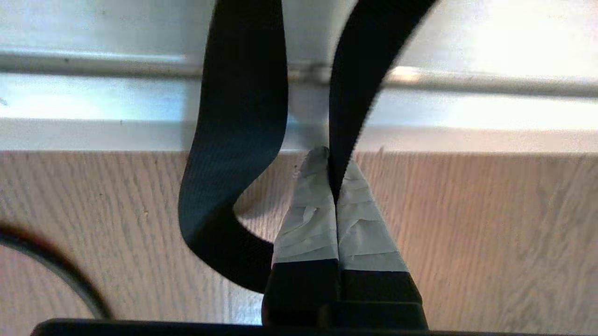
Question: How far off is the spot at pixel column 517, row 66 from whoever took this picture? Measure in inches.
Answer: Close to 6.9 inches.

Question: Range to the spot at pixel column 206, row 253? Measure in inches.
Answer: Estimated at 8.2 inches.

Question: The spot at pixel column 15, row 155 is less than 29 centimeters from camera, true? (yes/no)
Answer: yes

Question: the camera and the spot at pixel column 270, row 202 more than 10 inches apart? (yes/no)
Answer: no

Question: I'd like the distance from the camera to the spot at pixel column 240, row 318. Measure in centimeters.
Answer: 23.8 centimeters from the camera.

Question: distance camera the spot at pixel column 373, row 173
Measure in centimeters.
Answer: I'd estimate 21.9 centimeters.

